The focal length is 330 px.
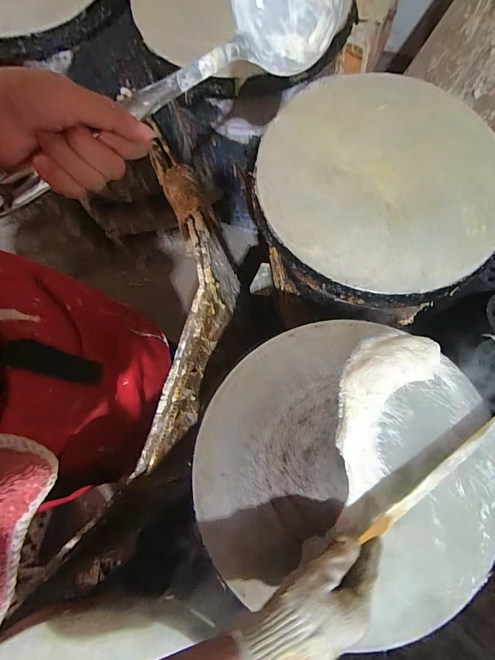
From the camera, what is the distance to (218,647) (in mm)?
251

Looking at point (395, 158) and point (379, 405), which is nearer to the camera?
point (379, 405)

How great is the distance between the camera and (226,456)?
1.320 ft

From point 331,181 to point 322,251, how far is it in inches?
4.39

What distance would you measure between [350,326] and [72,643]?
1.601 ft

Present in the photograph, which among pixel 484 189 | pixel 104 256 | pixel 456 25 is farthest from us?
pixel 104 256

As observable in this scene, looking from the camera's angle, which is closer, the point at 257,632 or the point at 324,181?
the point at 257,632

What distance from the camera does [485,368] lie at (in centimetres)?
55.3

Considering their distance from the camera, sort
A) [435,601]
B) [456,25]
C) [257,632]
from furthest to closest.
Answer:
[456,25], [435,601], [257,632]

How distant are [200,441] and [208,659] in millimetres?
211

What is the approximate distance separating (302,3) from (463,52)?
101.7cm

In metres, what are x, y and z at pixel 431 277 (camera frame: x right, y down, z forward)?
(0.263, -0.069, 0.449)

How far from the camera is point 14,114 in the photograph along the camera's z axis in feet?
0.855

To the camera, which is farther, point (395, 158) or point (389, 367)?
point (395, 158)

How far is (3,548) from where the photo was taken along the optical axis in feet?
0.747

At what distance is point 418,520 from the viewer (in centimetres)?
34.5

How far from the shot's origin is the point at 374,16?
0.904 m

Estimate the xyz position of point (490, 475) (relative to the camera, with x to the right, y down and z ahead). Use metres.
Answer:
(0.302, 0.181, 0.356)

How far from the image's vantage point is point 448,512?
34.5 cm

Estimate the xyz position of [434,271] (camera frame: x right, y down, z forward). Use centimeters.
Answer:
(26.9, -7.8, 45.1)

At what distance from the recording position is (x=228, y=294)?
0.722 metres

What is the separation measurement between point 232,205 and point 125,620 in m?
0.857

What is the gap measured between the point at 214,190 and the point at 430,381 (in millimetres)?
704
